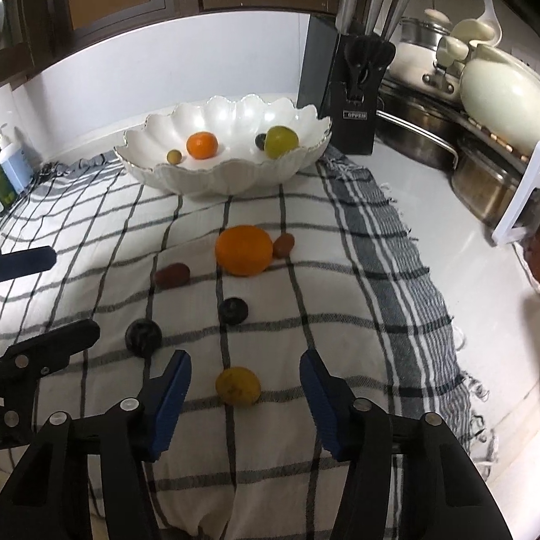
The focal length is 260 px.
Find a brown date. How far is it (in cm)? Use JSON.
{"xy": [172, 275], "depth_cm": 20.8}
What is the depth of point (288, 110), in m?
0.334
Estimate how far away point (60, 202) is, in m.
0.336
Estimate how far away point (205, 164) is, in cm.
32.4
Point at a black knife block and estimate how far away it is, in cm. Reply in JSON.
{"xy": [356, 83], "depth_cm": 24.4}
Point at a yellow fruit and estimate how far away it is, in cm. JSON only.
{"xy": [238, 385], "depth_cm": 14.3}
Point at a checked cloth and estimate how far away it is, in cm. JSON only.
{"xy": [325, 291], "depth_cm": 20.1}
